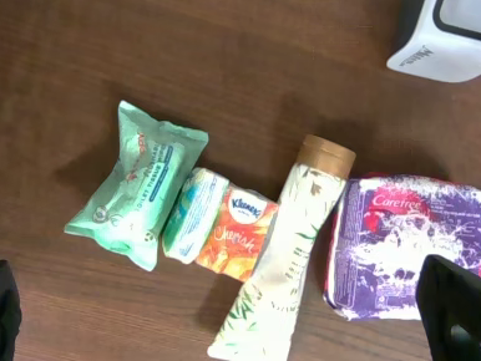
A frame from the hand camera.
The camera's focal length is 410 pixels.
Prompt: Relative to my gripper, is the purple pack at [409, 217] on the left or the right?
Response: Right, as far as I can tell.

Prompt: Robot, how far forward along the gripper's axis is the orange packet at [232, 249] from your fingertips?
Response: That'd be 19.8 centimetres.

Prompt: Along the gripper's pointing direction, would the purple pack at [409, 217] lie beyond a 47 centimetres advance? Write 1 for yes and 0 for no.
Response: 0

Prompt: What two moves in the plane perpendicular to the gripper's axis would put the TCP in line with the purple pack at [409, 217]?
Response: Move the gripper 15.7 centimetres to the right and 13.5 centimetres down.

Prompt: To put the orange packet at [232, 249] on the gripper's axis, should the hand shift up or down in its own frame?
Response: You'd move down.

